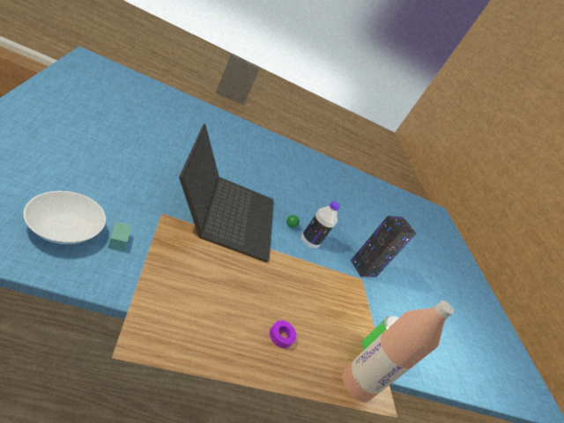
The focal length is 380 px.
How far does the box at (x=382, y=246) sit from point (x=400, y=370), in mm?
429 mm.
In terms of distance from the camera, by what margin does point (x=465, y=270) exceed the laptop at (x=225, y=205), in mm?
425 mm.
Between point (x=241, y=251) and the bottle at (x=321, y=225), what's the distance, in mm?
269 mm.
